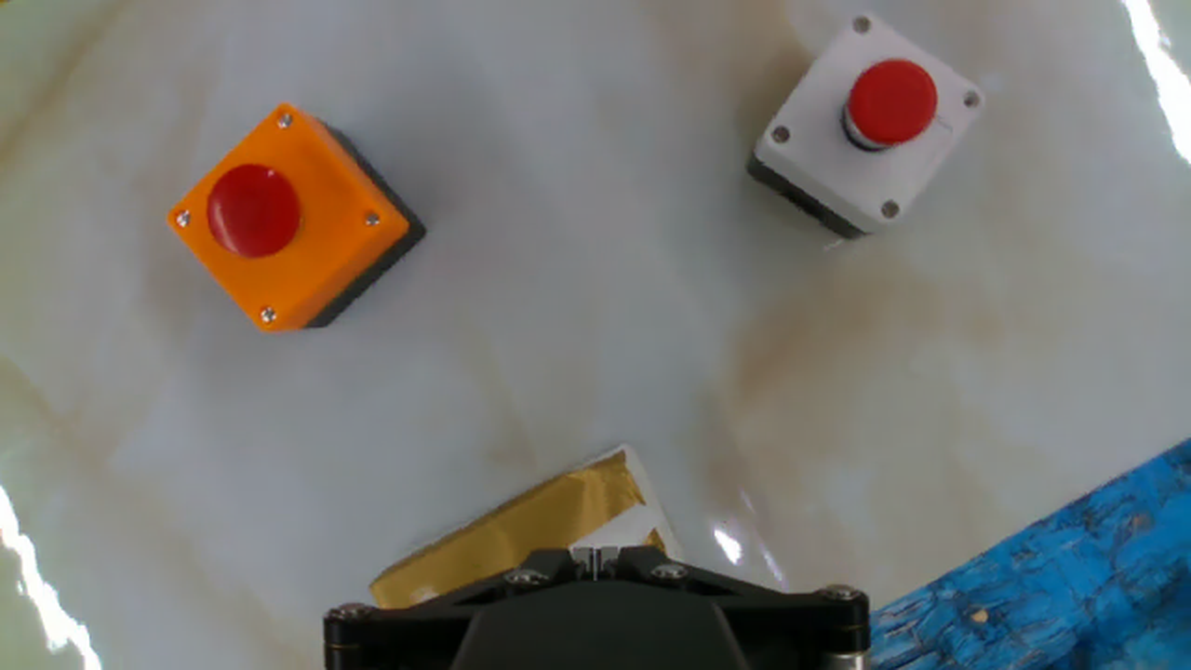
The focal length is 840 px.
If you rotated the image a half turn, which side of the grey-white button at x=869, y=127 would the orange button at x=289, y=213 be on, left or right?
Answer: Right.
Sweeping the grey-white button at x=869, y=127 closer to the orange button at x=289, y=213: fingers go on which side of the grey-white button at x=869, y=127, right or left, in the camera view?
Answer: Right.
